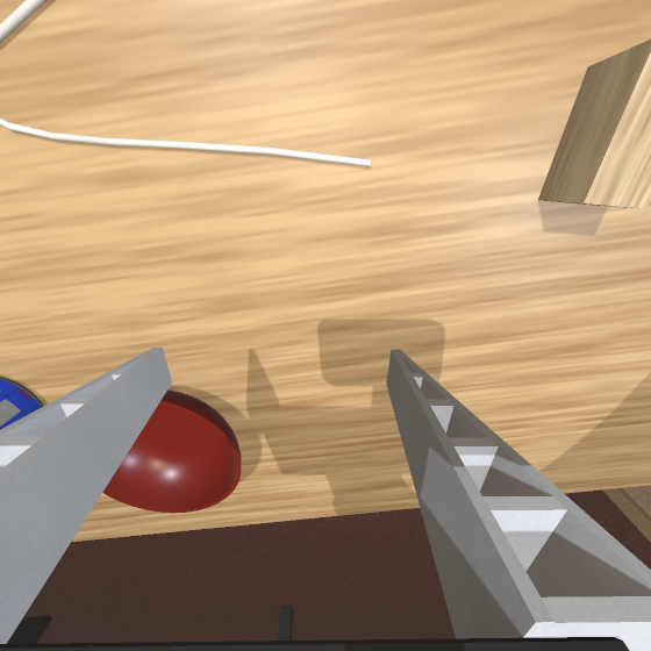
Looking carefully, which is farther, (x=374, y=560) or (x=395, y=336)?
(x=374, y=560)

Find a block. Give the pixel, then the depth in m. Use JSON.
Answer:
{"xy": [607, 136], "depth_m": 0.119}

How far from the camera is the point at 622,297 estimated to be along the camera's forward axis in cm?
18.1

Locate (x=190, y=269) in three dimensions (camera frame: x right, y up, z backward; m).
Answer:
(-0.080, 0.033, -0.168)

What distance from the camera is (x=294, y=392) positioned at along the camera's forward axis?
8.27 inches

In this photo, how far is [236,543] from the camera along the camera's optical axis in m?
1.466

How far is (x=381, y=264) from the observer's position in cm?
16.8

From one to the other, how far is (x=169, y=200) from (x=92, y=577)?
7.892 feet

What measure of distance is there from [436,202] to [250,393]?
6.86 inches

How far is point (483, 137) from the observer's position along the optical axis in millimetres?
141

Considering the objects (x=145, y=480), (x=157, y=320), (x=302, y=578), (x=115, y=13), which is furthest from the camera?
(x=302, y=578)

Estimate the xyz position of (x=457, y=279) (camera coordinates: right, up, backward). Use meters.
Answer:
(0.081, 0.028, -0.173)

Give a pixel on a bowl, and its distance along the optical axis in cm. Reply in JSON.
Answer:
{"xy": [179, 459], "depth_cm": 23.1}

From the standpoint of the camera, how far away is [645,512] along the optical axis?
0.643 metres

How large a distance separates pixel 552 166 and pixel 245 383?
22.2 centimetres

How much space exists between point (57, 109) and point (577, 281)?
295 mm

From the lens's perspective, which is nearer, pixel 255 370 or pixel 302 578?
pixel 255 370

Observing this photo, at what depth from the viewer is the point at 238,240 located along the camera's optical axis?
0.527 feet

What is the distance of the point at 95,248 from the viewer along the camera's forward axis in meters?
0.161
